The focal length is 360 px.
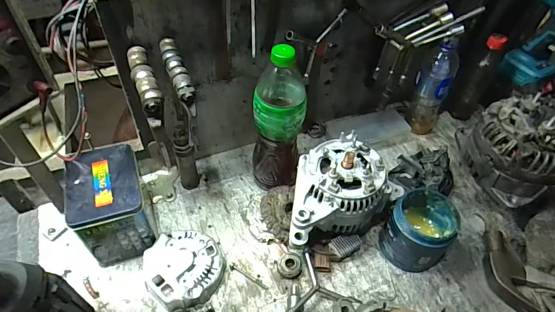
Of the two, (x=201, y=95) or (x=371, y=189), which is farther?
(x=201, y=95)

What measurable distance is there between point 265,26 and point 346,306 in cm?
40.3

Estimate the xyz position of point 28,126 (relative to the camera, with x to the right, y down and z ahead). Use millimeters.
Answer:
(-612, -73, 876)

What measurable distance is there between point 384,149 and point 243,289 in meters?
0.40

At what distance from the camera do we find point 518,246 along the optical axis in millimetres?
592

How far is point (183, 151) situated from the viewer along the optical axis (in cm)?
57.0

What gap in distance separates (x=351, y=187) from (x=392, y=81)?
254mm

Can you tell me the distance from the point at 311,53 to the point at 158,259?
386mm

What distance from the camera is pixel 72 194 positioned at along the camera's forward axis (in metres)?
0.47

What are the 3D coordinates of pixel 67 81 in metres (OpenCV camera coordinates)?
(-0.586, -0.209, 0.991)

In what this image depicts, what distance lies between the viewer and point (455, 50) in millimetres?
631

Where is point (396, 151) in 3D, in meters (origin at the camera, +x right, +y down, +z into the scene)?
(0.245, -0.010, 0.731)

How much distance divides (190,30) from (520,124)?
0.54 meters

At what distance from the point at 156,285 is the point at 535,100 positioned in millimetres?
645

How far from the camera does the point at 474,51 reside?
2.497 feet

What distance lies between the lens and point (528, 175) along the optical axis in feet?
1.82

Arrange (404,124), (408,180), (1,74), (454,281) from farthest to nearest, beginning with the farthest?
(404,124), (408,180), (454,281), (1,74)

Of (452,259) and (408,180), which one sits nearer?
(452,259)

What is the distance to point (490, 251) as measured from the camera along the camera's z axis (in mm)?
572

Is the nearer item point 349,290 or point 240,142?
point 349,290

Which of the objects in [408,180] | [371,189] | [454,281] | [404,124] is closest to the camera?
[371,189]

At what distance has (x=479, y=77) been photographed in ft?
2.43

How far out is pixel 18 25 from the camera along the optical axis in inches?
14.64
